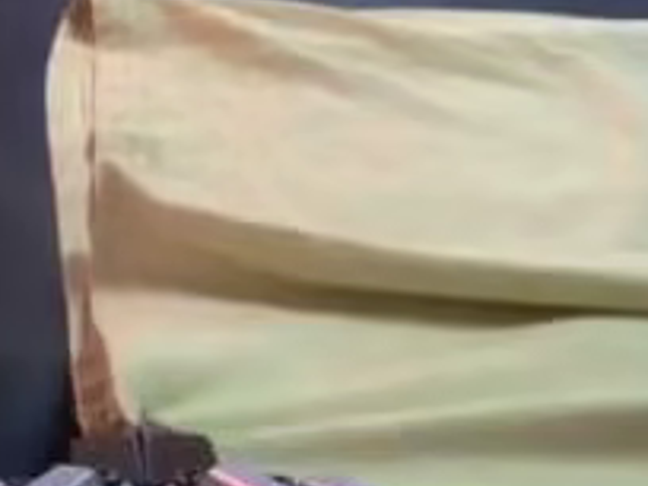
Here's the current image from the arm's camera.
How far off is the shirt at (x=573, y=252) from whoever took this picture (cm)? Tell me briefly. The shirt at (x=573, y=252) appears at a camera distance of 35.0 centimetres.
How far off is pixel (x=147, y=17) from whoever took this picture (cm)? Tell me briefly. Pixel (x=147, y=17) appears at a camera distance of 46.2 centimetres.
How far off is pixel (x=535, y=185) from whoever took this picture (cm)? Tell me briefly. Pixel (x=535, y=185) appears at a camera distance of 39.9 centimetres.
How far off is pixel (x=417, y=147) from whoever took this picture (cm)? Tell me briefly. Pixel (x=417, y=147) appears at a camera distance of 41.2 centimetres.
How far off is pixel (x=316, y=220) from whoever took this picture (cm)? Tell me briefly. Pixel (x=316, y=220) appears at a camera distance of 35.2 centimetres.
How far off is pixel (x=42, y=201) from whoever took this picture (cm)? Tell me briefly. Pixel (x=42, y=201) appears at a camera distance of 35.2 centimetres.
